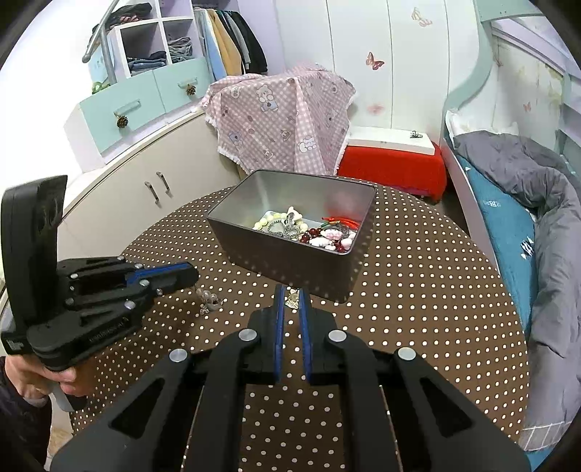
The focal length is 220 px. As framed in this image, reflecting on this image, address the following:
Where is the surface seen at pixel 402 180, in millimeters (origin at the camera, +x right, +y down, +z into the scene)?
(694, -350, 1235)

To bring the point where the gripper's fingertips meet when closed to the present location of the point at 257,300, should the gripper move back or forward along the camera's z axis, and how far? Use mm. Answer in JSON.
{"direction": "forward", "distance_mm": 82}

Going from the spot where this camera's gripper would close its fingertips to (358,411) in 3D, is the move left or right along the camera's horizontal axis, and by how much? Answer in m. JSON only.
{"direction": "right", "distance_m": 0.016}

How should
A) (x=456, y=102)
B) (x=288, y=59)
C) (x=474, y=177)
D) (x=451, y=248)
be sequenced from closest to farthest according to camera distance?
(x=451, y=248) < (x=474, y=177) < (x=456, y=102) < (x=288, y=59)

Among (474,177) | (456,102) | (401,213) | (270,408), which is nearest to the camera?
(270,408)

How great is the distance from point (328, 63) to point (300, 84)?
2.332ft

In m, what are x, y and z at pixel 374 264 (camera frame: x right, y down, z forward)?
(0.086, 0.028, 0.217)

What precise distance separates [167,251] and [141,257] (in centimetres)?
4.9

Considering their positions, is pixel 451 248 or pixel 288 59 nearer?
pixel 451 248

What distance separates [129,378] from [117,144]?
0.863 meters

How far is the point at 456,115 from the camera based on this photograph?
98.5 centimetres

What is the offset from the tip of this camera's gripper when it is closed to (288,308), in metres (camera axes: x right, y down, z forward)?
(-0.002, 0.029, 0.070)

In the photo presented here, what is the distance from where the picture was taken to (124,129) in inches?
24.66

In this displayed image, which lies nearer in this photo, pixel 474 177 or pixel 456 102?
pixel 474 177

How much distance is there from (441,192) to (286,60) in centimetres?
137.1

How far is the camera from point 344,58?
109.3 centimetres

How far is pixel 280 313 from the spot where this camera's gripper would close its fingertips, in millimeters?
36

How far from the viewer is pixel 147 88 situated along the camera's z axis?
649 millimetres

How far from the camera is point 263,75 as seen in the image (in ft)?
3.663

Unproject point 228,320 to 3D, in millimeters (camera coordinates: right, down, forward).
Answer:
(-59, 79, 198)

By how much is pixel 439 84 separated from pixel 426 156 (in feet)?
1.828

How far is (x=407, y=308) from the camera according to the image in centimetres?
17.6

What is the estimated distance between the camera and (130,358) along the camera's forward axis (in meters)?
0.168

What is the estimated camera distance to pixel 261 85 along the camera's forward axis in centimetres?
79.2

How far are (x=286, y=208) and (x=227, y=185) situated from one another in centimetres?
98.7

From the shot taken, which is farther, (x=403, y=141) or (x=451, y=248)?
(x=403, y=141)

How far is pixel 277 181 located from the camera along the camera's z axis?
0.837 ft
